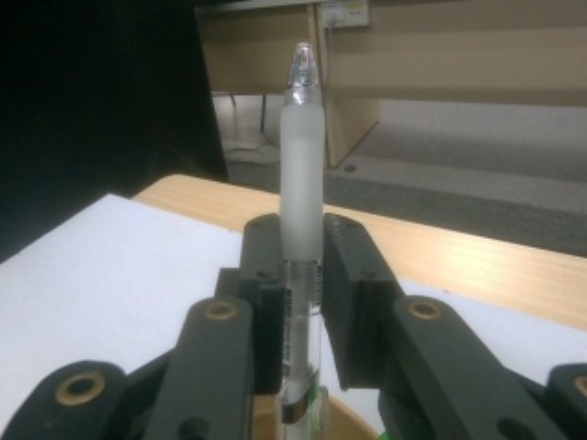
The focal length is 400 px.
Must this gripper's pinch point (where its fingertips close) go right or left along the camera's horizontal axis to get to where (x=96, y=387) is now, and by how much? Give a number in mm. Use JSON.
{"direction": "left", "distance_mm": 29}

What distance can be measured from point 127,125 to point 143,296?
3.304 ft

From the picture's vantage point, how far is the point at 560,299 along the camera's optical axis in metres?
0.31

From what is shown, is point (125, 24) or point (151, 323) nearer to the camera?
point (151, 323)

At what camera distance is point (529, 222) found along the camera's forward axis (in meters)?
1.45

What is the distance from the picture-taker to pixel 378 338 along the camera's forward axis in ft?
0.25

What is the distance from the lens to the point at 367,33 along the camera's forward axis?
1509 millimetres

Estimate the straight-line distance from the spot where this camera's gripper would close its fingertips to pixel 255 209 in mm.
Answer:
342

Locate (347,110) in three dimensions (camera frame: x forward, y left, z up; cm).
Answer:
(189.5, -24.9, 51.3)

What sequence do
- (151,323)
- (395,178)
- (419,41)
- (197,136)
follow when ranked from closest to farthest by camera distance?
(151,323)
(197,136)
(419,41)
(395,178)

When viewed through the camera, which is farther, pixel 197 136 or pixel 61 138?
pixel 197 136

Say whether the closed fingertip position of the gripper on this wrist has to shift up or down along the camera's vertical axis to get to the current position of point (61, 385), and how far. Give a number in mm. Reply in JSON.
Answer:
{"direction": "down", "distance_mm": 17}

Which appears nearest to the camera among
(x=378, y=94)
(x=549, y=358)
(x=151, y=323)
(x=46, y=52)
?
(x=549, y=358)

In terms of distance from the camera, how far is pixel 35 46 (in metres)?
0.95

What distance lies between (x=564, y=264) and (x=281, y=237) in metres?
0.33

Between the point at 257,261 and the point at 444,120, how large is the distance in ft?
7.75

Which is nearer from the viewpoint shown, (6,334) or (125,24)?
(6,334)

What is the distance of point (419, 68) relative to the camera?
1521 millimetres

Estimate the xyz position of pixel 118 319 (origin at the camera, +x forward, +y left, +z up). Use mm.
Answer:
(309, 140, -80)

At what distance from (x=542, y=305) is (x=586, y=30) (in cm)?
138.7

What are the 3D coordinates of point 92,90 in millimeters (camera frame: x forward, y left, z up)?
(1078, 565, 364)

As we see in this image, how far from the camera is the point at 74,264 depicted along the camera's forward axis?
37.2 cm

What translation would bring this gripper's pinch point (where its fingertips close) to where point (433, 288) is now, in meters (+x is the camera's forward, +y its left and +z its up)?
(0.188, -0.102, -0.044)

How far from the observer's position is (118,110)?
1.15m

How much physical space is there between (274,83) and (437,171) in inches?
32.13

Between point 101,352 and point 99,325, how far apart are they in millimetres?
29

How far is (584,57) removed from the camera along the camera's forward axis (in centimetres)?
133.4
